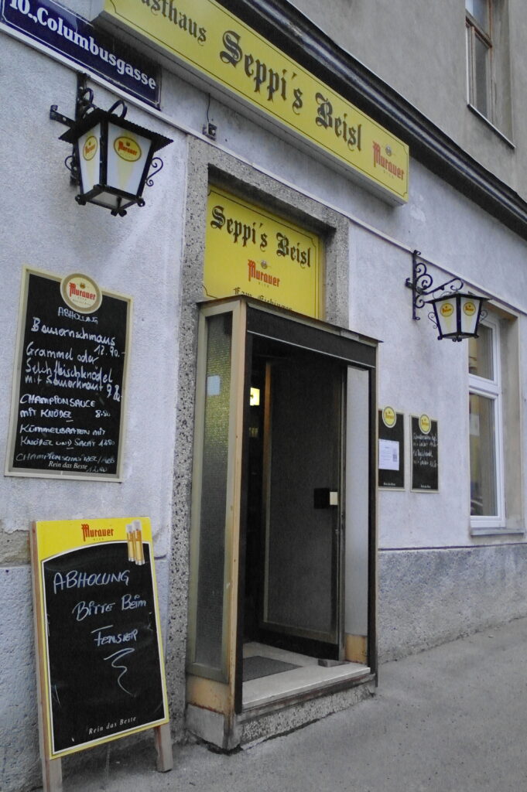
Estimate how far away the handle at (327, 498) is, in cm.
475.9
